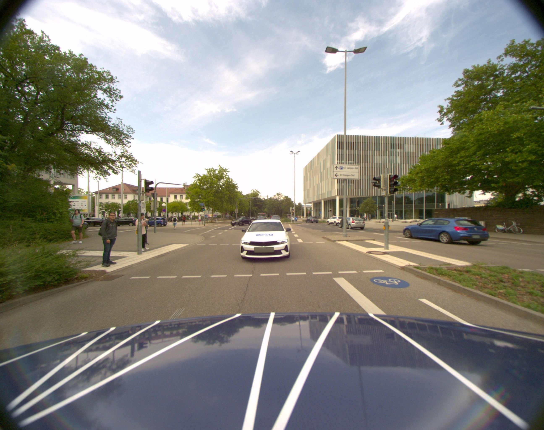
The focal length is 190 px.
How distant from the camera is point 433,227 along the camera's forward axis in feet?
36.3

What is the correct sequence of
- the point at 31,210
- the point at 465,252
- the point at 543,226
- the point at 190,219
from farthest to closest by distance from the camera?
the point at 190,219 > the point at 543,226 > the point at 31,210 > the point at 465,252

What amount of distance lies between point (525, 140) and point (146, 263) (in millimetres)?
22201

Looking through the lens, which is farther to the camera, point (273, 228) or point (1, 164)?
point (1, 164)

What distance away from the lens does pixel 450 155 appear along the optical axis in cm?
1592

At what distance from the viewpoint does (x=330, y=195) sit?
67.3 m

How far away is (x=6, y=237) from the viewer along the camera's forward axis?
806 cm

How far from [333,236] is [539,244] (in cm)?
1211

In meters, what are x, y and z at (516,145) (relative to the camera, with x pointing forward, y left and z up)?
(12.52, -15.96, 4.68)

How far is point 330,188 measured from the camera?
222ft

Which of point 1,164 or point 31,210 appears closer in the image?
point 1,164

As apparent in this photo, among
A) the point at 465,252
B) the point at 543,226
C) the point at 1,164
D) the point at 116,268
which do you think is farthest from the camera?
the point at 543,226

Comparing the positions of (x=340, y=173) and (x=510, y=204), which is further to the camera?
(x=510, y=204)

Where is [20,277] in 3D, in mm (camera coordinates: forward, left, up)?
(3630, 4809, -1139)

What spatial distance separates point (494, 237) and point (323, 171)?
228 feet

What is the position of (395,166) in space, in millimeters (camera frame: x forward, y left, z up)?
(63536, -40652, 16840)

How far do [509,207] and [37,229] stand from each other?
1271 inches

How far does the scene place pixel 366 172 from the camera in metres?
63.0

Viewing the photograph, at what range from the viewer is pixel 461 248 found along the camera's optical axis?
9.36 m

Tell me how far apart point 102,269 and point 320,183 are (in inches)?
3052

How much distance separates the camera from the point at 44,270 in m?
3.97

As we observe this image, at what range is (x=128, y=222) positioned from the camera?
101 feet

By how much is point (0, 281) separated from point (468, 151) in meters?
24.3
